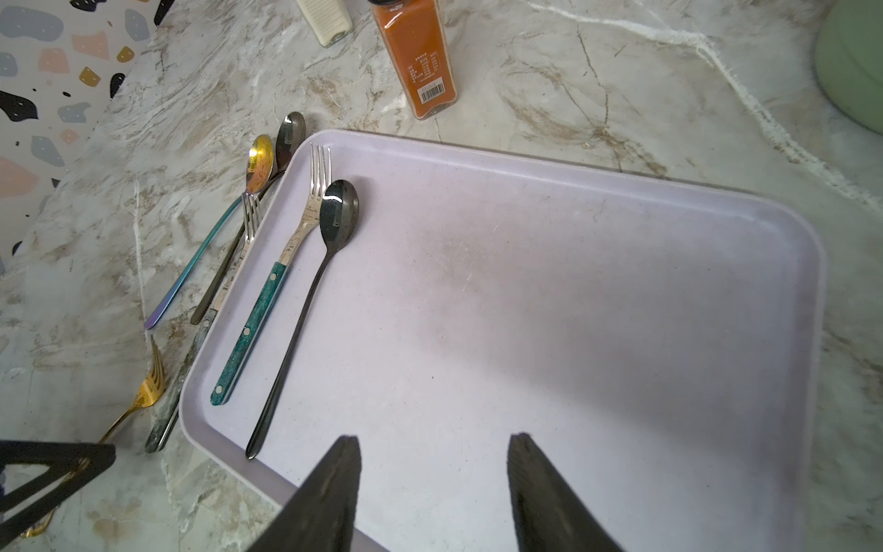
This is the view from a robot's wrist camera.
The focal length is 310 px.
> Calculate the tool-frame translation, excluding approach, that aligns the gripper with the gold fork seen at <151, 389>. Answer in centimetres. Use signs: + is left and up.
[25.3, -12.0]
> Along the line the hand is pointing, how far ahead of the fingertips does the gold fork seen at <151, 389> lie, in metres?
0.138
